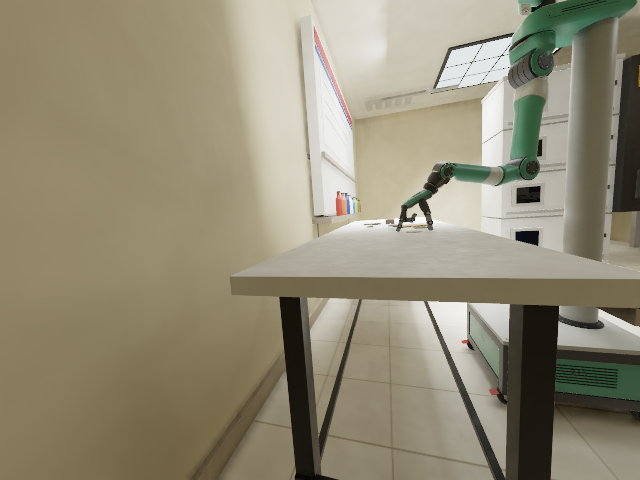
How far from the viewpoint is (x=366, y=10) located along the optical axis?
2.369 m

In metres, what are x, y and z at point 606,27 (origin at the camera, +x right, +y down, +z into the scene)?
(1.073, -0.796, 0.882)

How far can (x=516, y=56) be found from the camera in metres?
1.019

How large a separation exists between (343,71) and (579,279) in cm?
393.3

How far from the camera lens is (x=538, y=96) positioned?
96.6 centimetres

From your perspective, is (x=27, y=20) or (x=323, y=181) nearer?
(x=27, y=20)

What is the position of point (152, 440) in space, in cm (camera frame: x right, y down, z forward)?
(-43.8, 52.4, 61.6)

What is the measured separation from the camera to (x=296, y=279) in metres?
0.436

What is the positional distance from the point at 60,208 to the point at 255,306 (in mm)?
779

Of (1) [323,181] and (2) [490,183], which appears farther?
(1) [323,181]

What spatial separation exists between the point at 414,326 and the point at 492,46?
3697 mm

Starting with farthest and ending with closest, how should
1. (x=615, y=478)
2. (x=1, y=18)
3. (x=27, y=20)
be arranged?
(x=615, y=478)
(x=27, y=20)
(x=1, y=18)

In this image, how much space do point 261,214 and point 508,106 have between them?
3.673m

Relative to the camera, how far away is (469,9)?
2.448m

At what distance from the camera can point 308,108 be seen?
6.125 feet

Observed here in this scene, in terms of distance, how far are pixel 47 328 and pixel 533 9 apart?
1.904 meters

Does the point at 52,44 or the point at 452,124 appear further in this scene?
the point at 452,124

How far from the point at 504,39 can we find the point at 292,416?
172.93 inches

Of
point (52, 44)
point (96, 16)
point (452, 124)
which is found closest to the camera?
point (52, 44)

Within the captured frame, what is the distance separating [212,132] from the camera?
0.875 m

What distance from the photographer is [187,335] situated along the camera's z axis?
73.5 cm

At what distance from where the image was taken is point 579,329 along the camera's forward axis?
3.303ft

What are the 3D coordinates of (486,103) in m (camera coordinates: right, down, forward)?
(2.512, -2.060, 3.556)
